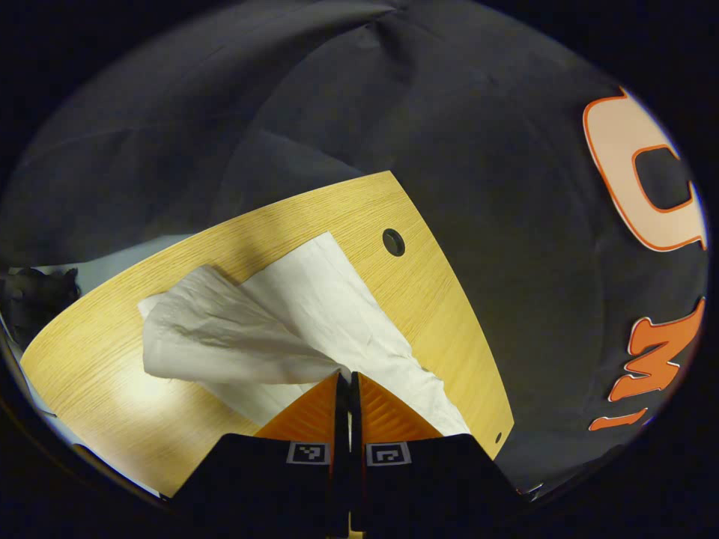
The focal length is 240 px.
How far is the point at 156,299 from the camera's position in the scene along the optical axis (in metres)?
0.173

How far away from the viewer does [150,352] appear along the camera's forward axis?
0.146 metres

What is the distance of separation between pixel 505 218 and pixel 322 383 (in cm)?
45.6

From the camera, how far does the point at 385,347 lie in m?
0.356

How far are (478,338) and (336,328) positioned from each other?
1.507 ft

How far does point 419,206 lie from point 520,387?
72.0 cm

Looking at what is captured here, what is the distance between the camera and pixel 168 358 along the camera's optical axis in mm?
153

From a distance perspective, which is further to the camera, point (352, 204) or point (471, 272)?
point (471, 272)

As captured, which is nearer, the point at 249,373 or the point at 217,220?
the point at 249,373

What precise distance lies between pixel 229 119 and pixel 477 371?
2.816 feet

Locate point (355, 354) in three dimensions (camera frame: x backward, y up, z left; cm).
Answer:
(-31.9, -13.6, 0.5)

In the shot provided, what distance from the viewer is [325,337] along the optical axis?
298mm

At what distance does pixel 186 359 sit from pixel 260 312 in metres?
0.101

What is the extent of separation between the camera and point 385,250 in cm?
43.8

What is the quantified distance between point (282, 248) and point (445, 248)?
15.86 inches

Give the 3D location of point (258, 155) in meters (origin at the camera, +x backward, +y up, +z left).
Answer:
(-0.430, 0.282, 0.213)

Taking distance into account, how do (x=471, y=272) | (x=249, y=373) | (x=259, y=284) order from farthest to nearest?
(x=471, y=272) > (x=259, y=284) > (x=249, y=373)

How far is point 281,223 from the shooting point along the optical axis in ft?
1.035

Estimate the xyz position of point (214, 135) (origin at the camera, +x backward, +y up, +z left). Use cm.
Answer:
(-32.5, 29.5, 27.1)

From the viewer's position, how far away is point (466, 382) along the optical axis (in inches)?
19.02

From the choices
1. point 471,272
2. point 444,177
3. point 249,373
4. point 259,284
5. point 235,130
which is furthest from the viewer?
point 471,272

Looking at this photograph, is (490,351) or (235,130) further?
(490,351)

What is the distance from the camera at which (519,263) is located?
0.423 meters
